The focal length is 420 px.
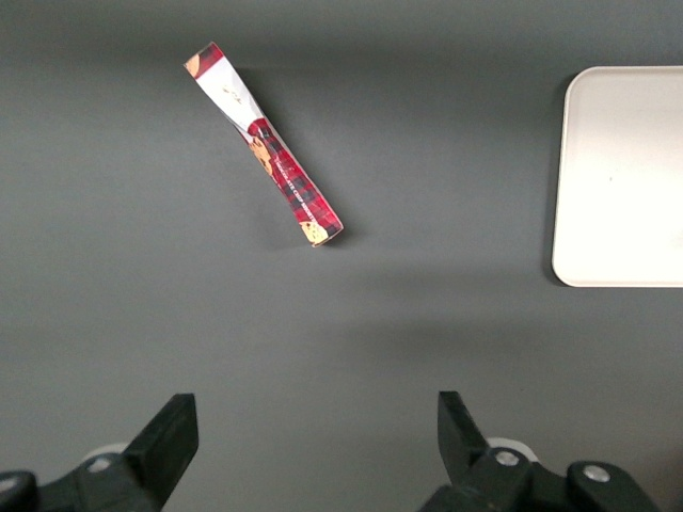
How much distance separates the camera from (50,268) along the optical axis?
53.5cm

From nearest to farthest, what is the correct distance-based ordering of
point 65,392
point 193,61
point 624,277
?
point 193,61 → point 624,277 → point 65,392

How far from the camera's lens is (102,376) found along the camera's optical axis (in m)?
0.56

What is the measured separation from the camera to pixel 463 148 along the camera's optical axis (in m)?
0.51

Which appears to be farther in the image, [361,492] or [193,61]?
[361,492]

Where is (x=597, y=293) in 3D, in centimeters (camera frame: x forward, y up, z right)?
(52.9, -4.1, 32.5)

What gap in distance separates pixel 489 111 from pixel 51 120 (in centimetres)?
53.7

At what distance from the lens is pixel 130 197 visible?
0.52 metres

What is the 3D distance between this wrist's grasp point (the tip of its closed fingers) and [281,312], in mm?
382

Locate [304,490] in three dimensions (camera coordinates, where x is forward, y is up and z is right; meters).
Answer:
(0.579, -0.322, -0.056)

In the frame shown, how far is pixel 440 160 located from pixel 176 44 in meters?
0.35

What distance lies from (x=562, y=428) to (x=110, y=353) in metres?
0.62

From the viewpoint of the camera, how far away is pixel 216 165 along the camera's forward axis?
0.52 m

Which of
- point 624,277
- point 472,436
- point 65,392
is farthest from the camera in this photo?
point 65,392

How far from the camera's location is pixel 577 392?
550 millimetres

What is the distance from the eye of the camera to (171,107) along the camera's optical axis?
0.51m

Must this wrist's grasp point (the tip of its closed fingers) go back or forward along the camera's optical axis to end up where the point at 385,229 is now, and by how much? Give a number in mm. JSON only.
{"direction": "forward", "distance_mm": 359}

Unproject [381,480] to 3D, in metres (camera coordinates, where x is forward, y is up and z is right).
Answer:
(0.575, -0.306, 0.052)

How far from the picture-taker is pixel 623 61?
487 mm

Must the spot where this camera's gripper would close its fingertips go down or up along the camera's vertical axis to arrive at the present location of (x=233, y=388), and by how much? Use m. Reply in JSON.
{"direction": "down", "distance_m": 0.119}

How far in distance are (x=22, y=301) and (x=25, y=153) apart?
0.628ft

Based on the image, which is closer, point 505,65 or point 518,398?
point 505,65

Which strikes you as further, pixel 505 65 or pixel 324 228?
pixel 505 65

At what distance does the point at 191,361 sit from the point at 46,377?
0.663 ft

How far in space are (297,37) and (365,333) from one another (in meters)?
0.37

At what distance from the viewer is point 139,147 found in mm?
514

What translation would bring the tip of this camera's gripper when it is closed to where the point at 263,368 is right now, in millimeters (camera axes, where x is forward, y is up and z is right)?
(387, -90, -96)
